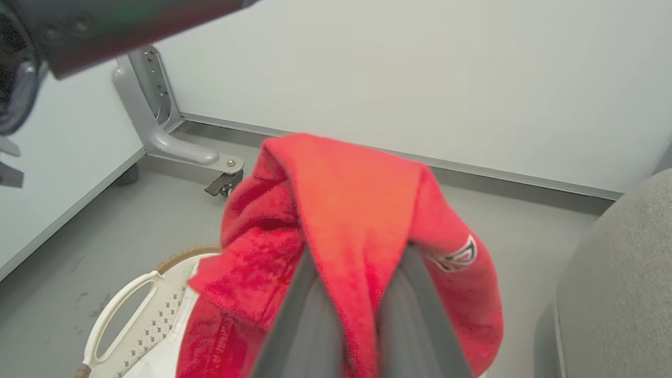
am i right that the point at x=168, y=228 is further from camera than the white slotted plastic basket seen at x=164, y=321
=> Yes
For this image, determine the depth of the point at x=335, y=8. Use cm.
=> 58.8cm
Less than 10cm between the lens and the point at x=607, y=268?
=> No
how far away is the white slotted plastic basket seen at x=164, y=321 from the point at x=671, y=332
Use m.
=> 0.514m
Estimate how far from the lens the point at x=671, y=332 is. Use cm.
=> 26.4cm
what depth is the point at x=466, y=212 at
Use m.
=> 0.727m
